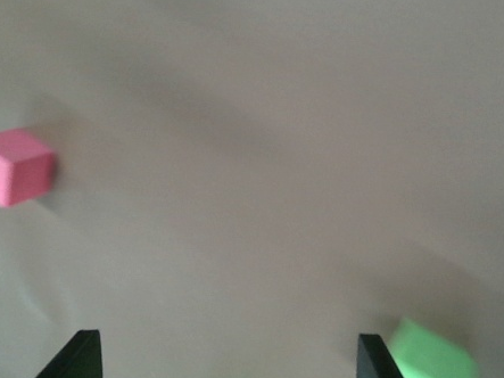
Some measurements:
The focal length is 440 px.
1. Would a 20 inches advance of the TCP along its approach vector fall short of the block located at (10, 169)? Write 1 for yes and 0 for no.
0
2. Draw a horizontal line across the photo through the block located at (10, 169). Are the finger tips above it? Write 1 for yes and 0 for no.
0
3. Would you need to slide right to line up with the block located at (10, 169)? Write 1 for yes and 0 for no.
0
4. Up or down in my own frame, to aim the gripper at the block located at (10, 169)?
up
